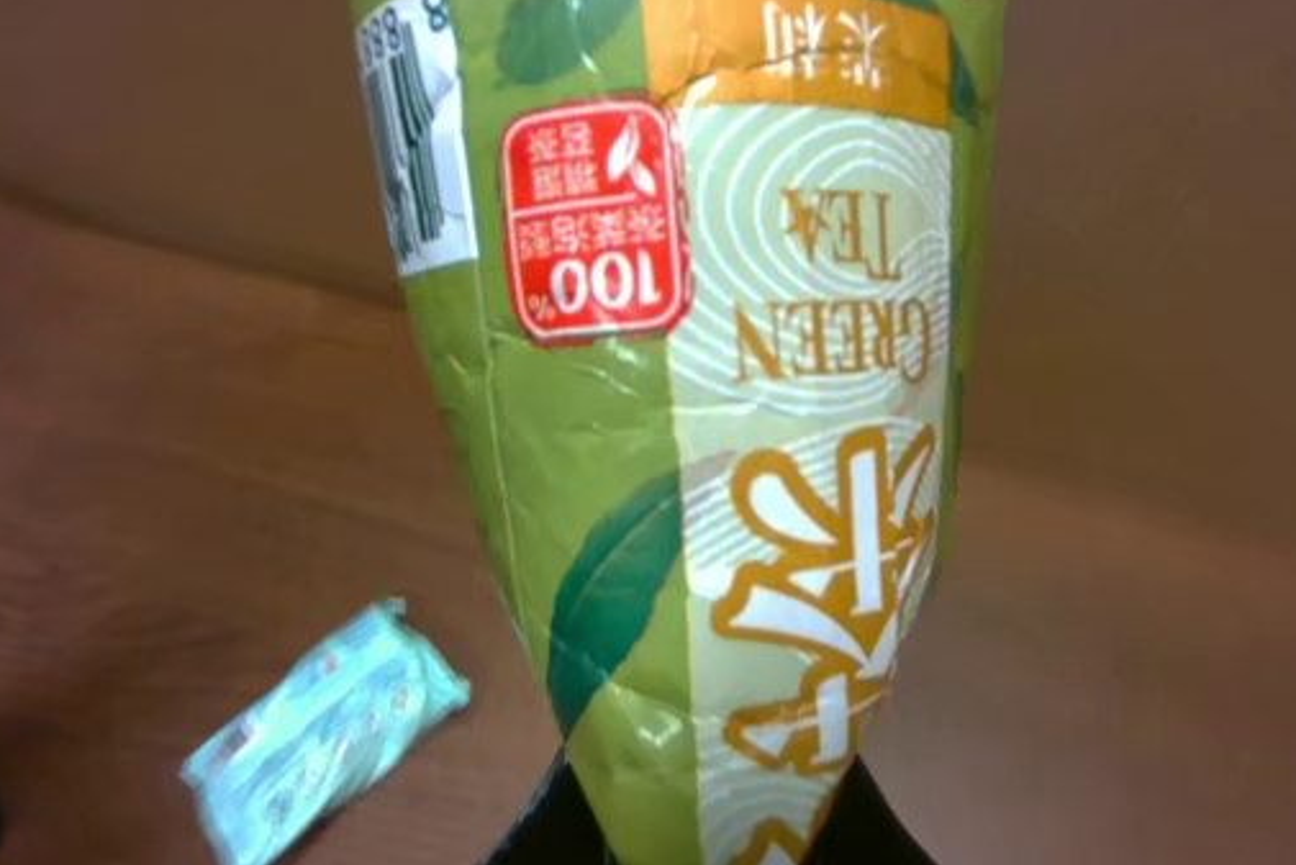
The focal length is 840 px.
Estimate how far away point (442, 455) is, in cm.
54.3
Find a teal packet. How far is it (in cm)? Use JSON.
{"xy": [314, 743], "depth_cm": 40.5}
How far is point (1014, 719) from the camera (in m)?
0.445
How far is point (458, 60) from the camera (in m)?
0.063
